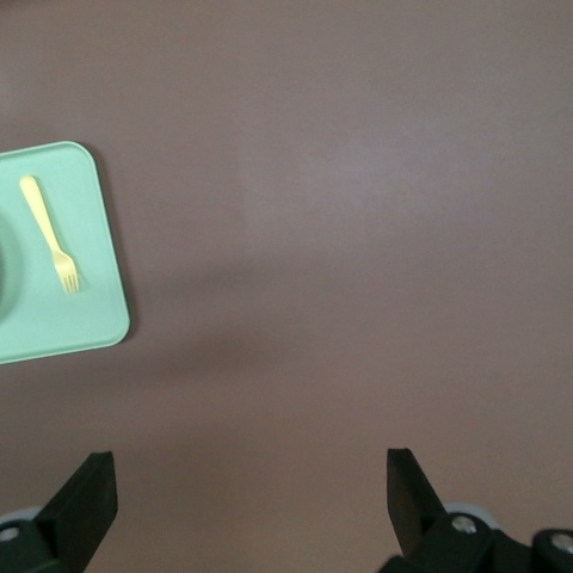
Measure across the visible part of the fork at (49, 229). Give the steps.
Actual size ≈ 15.9 cm
Edge pixels: (26, 175), (76, 292)
Apparent size = √((76 − 26)² + (292 − 175)²) = 127 px
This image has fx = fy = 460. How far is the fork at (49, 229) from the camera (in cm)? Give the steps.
Distance from the camera = focal length × actual size ÷ apparent size = 460 × 15.9 ÷ 127 = 57.6 cm
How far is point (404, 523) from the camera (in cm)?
12.6
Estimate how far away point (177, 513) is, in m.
0.652
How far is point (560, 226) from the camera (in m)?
0.576
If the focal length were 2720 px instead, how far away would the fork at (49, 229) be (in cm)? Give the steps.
Distance from the camera = focal length × actual size ÷ apparent size = 2720 × 15.9 ÷ 127 = 340.5 cm
